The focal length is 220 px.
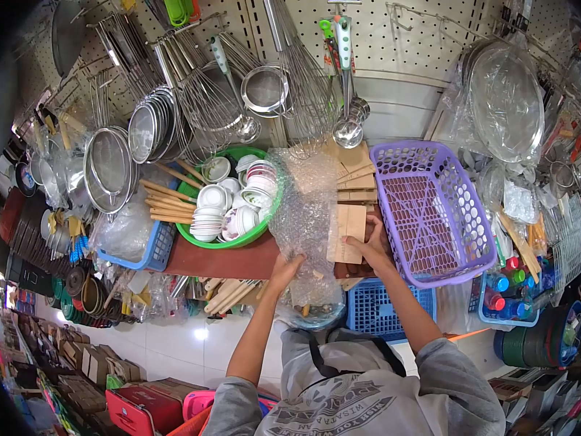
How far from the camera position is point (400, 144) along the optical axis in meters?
0.642

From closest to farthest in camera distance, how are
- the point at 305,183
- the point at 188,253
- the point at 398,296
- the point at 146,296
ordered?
1. the point at 398,296
2. the point at 305,183
3. the point at 188,253
4. the point at 146,296

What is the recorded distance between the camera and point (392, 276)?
1.407 ft

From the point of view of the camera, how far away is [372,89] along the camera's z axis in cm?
53.1

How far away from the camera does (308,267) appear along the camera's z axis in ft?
1.787

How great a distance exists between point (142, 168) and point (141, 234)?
0.832 feet

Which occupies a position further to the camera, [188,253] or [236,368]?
[188,253]

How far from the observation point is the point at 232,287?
3.223ft

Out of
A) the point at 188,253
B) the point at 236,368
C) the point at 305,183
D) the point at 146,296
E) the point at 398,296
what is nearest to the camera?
the point at 236,368

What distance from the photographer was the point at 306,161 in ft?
1.845

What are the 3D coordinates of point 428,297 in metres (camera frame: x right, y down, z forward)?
(0.644, 0.378, 0.856)

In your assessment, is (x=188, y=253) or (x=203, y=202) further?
(x=188, y=253)

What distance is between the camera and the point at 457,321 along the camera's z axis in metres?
0.740

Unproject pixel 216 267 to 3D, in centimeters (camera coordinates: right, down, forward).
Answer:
(-23.6, 15.8, 67.7)

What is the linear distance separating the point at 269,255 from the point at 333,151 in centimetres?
34.7

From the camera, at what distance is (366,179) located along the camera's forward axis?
0.554m

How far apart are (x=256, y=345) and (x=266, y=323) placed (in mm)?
54

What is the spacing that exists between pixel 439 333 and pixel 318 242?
348mm

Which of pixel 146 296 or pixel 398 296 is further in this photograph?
pixel 146 296

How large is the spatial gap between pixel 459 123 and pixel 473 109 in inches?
2.02

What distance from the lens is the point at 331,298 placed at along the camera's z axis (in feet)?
2.995

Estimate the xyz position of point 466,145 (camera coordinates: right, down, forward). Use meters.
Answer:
(0.396, -0.168, 0.370)

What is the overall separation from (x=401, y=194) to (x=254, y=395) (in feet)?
2.360
